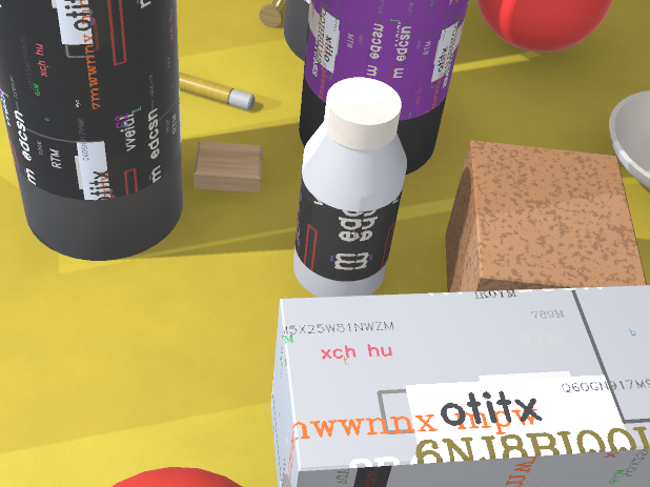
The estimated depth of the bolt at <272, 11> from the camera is 562 millimeters.
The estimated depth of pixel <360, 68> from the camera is 436 millimeters.
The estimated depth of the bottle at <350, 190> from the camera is 376 millimeters.
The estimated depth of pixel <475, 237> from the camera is 379 millimeters.
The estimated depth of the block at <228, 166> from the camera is 464 millimeters.
